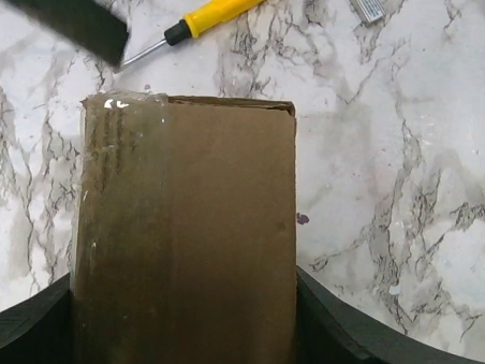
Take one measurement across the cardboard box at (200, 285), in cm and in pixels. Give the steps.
True size ≈ 6.0 cm
Edges: (74, 283), (294, 288)
Apparent size = √((294 − 74)² + (288 − 283)²) = 220 px
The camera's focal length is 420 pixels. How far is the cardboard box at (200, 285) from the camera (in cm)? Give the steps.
Depth = focal length × true size ÷ apparent size = 420 × 6.0 ÷ 220 = 11.5 cm
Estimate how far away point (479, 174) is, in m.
0.28
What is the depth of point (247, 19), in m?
0.32
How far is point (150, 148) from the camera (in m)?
0.12
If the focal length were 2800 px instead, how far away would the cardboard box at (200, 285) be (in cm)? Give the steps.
Depth = focal length × true size ÷ apparent size = 2800 × 6.0 ÷ 220 = 76.4 cm
